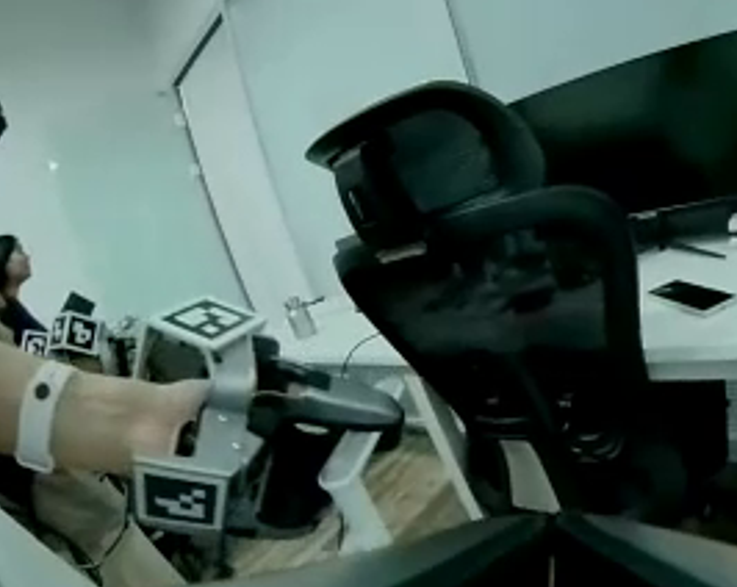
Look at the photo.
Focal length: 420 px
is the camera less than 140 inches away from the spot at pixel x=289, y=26 Yep.
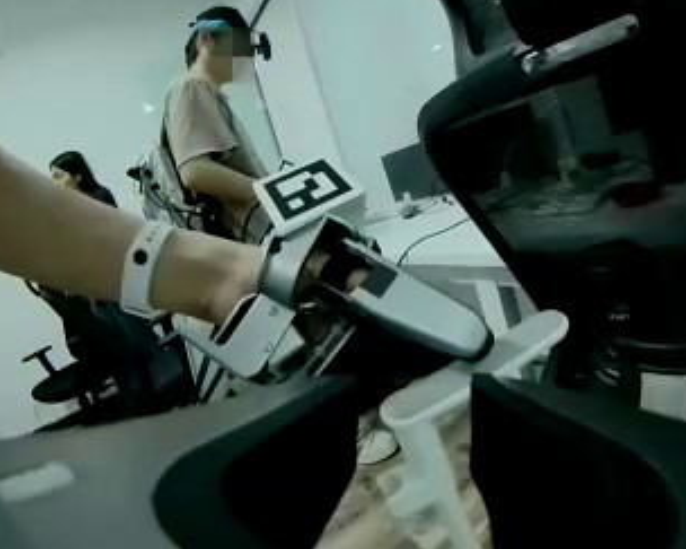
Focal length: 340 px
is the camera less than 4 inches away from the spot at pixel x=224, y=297 Nope.
